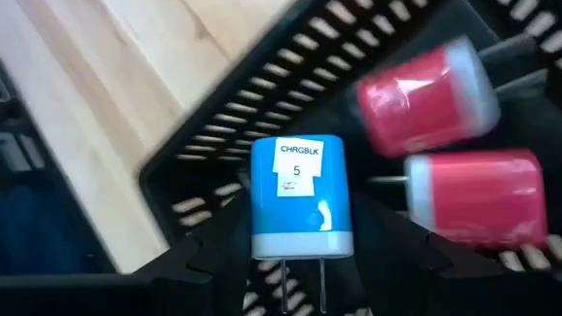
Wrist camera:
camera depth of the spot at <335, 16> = 0.099 m
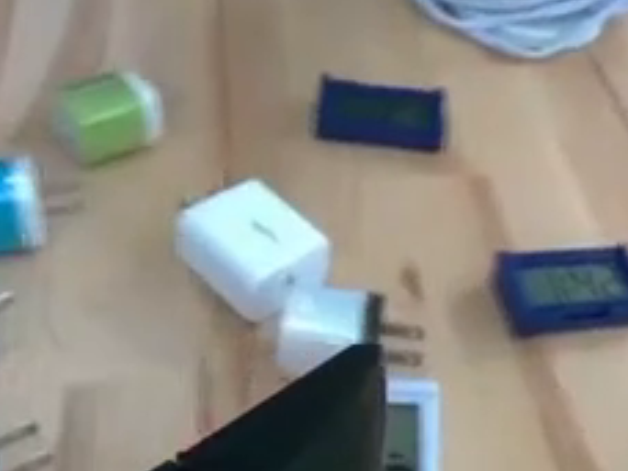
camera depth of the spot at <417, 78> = 0.483 m
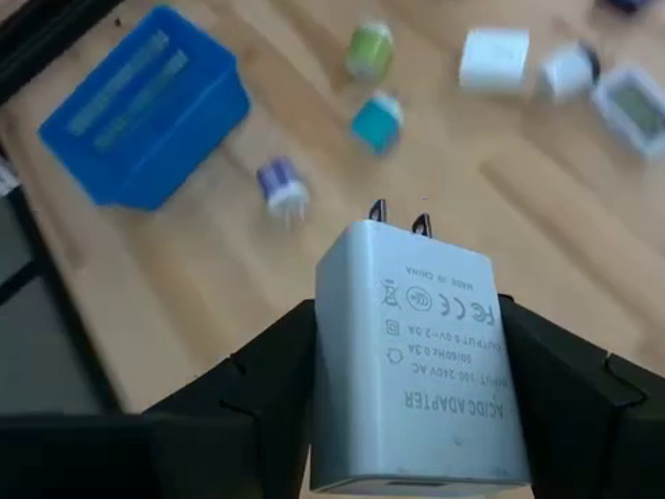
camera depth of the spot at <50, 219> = 0.444 m
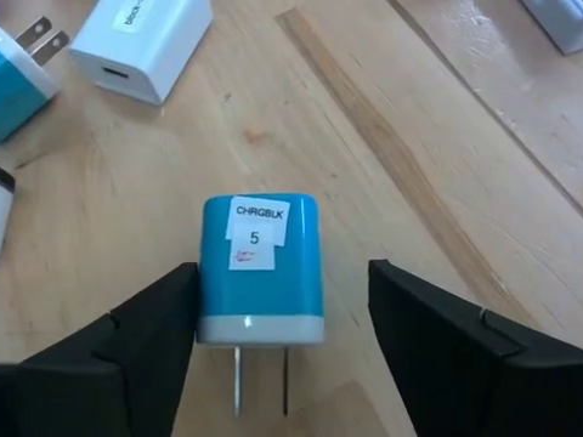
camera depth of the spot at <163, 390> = 0.074 m
